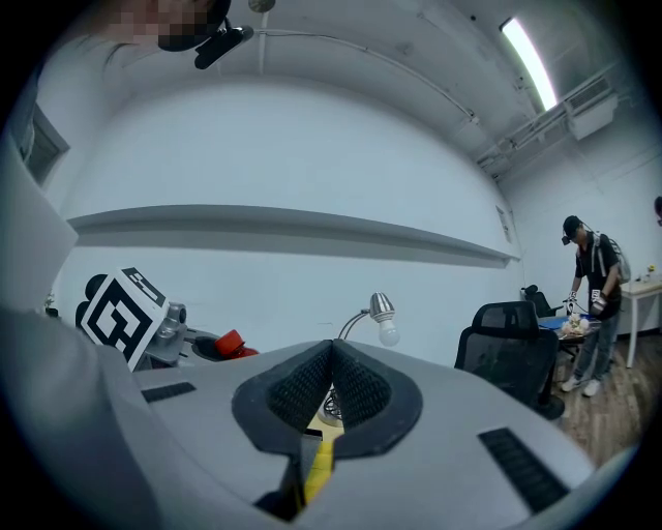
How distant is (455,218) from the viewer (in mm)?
1026

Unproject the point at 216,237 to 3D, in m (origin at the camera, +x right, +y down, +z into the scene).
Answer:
(-0.572, -0.131, 0.658)

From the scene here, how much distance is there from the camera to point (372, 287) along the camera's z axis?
858 millimetres

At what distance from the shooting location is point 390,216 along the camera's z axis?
797mm

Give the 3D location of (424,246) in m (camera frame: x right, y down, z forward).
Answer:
(0.671, -0.128, 1.054)

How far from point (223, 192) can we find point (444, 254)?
1.507m

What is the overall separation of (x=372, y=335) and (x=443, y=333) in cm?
63.6

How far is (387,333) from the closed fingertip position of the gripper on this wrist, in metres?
0.271

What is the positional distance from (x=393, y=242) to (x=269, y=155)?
87.5 centimetres

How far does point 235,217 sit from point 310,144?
1.913 feet

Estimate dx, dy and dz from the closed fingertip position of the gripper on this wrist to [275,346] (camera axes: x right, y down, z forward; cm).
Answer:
(-26.3, 33.0, 55.1)

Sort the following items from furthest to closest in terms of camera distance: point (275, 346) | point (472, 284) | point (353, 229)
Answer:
point (472, 284)
point (353, 229)
point (275, 346)

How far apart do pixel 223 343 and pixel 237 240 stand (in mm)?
681

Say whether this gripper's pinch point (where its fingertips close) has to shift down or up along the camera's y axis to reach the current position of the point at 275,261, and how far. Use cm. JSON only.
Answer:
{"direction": "up", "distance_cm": 6.7}

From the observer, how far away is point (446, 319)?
1001 millimetres

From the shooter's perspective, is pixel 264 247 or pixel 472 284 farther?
pixel 472 284

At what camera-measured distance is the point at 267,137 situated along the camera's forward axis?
694 millimetres

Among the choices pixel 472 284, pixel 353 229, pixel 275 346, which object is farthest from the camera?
pixel 472 284

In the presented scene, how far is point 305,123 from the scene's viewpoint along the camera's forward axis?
795 mm

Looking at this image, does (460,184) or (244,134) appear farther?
(460,184)

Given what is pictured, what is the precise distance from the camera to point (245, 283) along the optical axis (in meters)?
0.667

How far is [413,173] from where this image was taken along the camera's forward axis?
0.977 m

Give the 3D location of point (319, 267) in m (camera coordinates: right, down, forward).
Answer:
(-0.073, 0.017, 0.788)

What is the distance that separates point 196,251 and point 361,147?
1.130 metres

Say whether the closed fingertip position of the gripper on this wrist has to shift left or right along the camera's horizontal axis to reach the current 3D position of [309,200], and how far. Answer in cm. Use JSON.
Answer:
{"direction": "left", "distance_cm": 10.0}

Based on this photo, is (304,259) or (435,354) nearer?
(304,259)

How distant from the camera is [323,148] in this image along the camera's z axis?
2.553 feet
